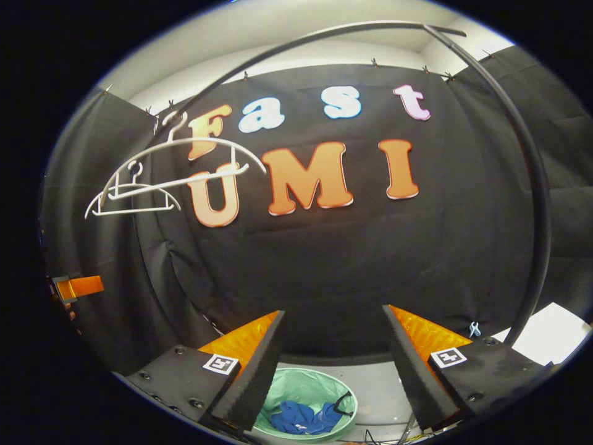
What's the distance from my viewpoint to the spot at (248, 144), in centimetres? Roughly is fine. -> The spot at (248, 144) sits about 86cm away.
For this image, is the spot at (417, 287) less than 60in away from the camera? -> Yes.
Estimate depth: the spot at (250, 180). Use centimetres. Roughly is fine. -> 85cm.
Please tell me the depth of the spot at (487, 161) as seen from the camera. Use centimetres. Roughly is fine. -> Depth: 68cm.
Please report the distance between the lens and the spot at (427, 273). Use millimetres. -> Somewhere near 746mm.
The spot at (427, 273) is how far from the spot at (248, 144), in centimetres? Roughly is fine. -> 109cm or so.
